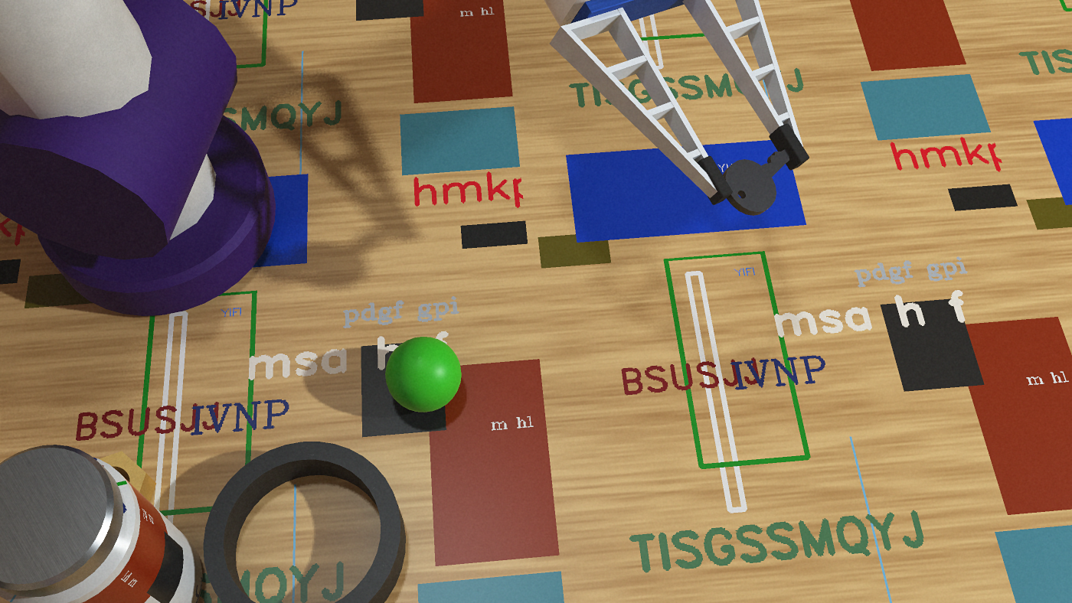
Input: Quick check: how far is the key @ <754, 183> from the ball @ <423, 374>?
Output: 19.1 cm
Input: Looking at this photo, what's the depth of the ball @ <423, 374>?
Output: 54.3 cm
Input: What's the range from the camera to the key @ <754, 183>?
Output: 47.5 cm
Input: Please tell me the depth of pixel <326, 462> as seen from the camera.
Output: 53.7 cm
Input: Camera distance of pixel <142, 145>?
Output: 50.3 cm
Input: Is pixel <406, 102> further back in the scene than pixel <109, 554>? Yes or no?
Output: yes
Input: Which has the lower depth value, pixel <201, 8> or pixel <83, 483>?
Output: pixel <83, 483>
